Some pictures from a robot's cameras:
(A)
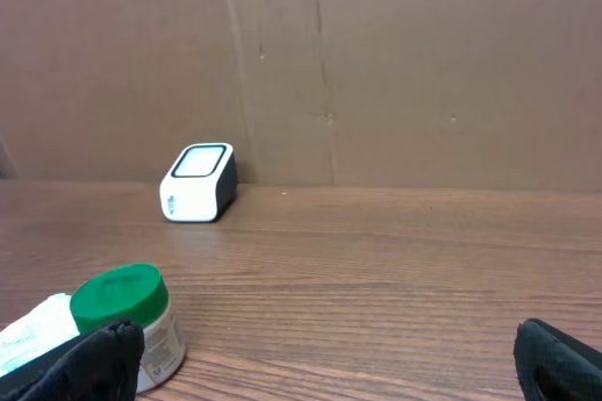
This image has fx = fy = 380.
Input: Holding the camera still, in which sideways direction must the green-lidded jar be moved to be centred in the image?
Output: Right.
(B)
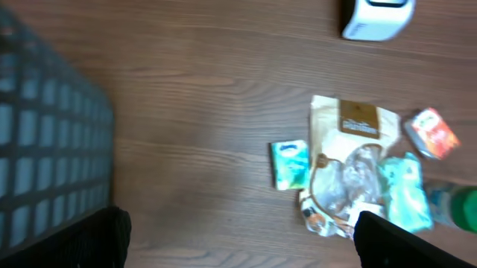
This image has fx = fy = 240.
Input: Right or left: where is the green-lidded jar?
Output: Right.
